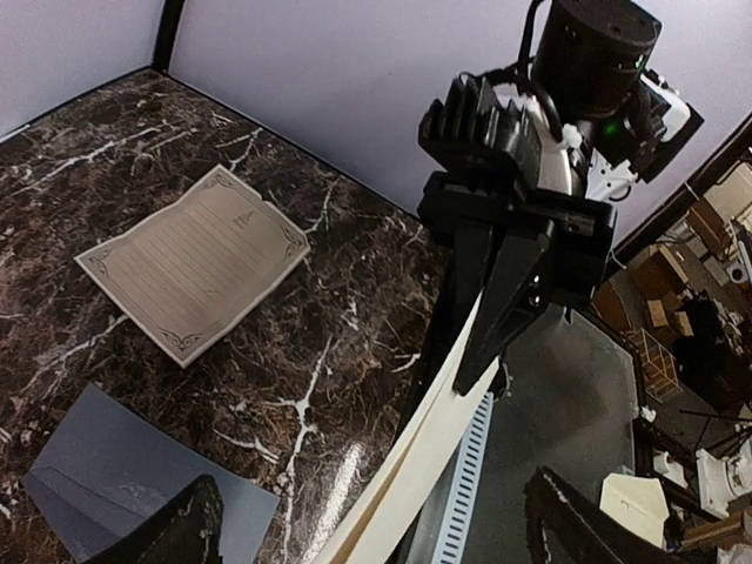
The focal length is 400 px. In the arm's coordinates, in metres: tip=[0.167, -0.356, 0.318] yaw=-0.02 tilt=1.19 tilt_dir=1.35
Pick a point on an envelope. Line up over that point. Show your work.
Envelope: at (106, 470)
Spot straight below the gripper: (227, 544)
Gap right in the picture ≈ -0.121 m
Gap up in the picture ≈ 0.043 m
Picture right, in the arm's axes = (cos(yaw), sin(yaw)) = (cos(-0.02), sin(-0.02)) = (1.000, -0.020)
Picture up, in the arm's axes = (-sin(yaw), cos(yaw)) = (0.020, 1.000)
Move = gap right × picture right + gap up × picture up = -0.121 × (1.000, -0.020) + 0.043 × (0.020, 1.000) = (-0.120, 0.045) m
Goal = tip + move = (0.167, -0.356) + (-0.120, 0.045) = (0.047, -0.311) m
Distance to move = √((-0.120)² + 0.045²) = 0.128 m
Lined up already (within 0.02 m)? 0.128 ≥ 0.02, so no
